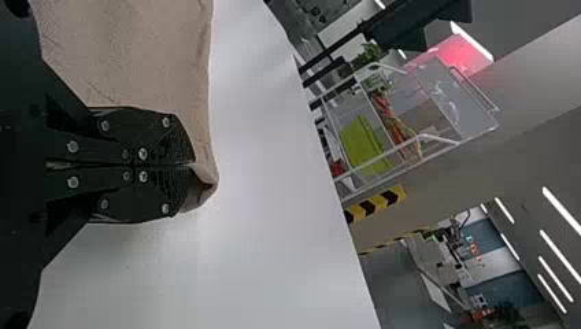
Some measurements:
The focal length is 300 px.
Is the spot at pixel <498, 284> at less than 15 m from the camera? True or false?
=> true
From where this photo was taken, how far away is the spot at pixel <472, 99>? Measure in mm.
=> 1775 mm
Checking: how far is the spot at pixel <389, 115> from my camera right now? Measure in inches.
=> 71.8 in
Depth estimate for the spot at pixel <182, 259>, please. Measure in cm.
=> 23.0 cm
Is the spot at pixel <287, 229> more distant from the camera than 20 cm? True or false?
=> true
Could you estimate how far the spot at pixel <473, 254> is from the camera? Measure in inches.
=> 408.3 in
